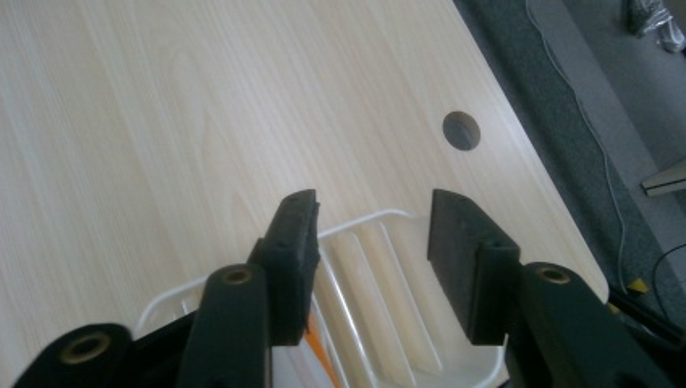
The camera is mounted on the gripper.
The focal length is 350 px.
What's the depth to the spot at pixel 220,198? A rough figure will do.
Answer:
Approximately 322 millimetres.
So how far away from us is the spot at pixel 626,256 in this picture? A rough figure will do.
Answer:
Estimated at 1294 millimetres.
Depth to the spot at pixel 376,96, please. A rough figure will do.
Answer:
386 millimetres from the camera.
How far away from the viewer does the orange packet at 319,343 sit? A rough figure will do.
Answer:
I'd estimate 310 millimetres.
